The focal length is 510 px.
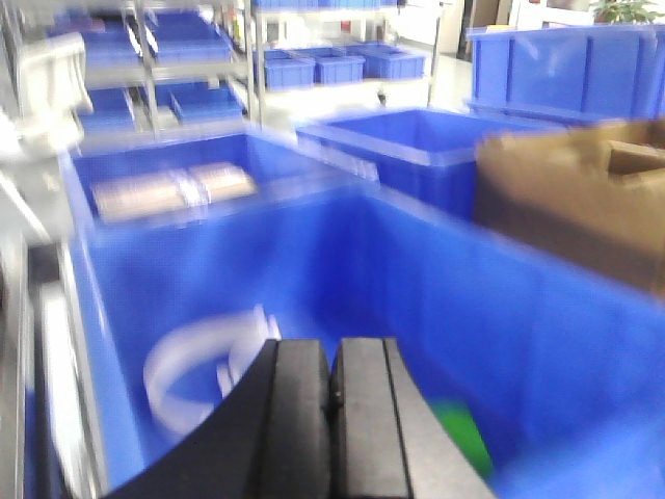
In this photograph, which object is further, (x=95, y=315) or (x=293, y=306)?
(x=293, y=306)

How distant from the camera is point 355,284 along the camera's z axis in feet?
2.14

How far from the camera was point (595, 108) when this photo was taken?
1.00m

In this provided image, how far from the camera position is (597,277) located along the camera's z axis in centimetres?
56.2

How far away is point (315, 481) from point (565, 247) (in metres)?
0.60

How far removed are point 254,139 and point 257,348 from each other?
1.762 feet

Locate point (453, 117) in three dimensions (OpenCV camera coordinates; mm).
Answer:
(278, -239, 1109)

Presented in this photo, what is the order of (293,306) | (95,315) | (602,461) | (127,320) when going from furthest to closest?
(293,306), (127,320), (95,315), (602,461)

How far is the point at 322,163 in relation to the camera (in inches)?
30.21

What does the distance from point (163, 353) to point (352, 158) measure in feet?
1.56

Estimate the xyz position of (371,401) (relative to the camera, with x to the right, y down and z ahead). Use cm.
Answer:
(0.8, 3.1, 9.1)

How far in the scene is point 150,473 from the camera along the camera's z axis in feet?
0.23

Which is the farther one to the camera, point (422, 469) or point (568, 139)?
point (568, 139)

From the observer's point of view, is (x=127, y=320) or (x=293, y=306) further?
(x=293, y=306)

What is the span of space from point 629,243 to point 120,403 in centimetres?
48.8

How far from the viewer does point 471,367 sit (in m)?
0.49

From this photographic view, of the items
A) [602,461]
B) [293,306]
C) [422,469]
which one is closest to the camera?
[422,469]

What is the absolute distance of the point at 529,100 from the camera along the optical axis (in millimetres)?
1128

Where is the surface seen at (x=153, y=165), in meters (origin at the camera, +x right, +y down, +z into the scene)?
(-0.320, -0.117, 0.957)

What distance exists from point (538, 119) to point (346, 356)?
1.14m

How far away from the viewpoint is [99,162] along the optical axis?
914mm

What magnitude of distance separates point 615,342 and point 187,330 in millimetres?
411

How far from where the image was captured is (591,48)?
0.98 metres
